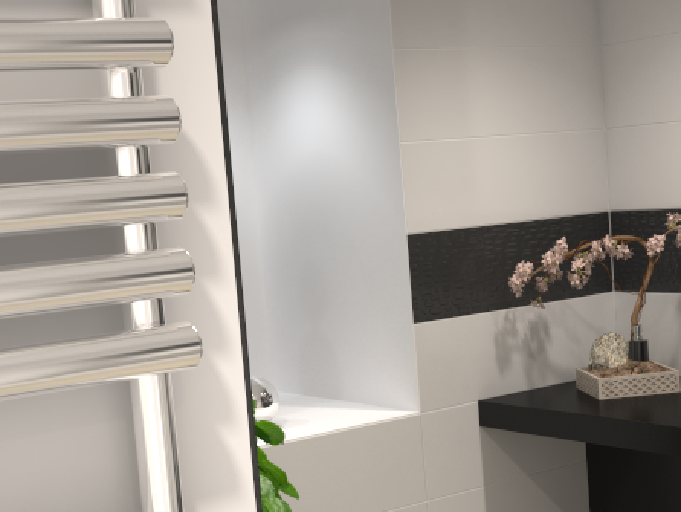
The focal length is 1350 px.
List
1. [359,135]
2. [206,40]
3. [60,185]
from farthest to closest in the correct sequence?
[359,135]
[206,40]
[60,185]

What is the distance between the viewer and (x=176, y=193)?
0.61 metres

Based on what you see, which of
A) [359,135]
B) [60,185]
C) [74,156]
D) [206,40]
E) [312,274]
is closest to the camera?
[60,185]

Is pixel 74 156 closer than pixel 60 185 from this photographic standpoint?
No

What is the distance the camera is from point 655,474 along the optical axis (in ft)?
14.4

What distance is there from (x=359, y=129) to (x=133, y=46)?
12.3 feet

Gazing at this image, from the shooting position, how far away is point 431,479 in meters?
4.24

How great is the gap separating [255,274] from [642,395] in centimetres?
145

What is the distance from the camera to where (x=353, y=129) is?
4.35m

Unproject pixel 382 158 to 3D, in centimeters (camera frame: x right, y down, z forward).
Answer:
(13, -30, 424)

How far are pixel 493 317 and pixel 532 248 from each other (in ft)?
0.91

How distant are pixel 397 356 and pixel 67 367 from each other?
3718 millimetres

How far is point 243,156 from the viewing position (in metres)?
4.83

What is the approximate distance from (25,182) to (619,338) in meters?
3.91

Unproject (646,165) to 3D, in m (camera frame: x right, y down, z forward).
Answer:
(1.02, -0.30, 4.55)

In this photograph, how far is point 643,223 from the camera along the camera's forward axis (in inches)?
180

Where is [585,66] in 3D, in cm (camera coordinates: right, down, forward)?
(83, -64, 463)

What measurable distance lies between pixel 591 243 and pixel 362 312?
76 centimetres

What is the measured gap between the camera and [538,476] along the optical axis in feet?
14.8

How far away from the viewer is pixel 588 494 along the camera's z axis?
465cm

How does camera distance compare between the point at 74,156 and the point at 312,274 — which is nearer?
the point at 74,156

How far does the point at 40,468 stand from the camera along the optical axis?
63cm

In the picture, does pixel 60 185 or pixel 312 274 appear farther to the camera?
pixel 312 274
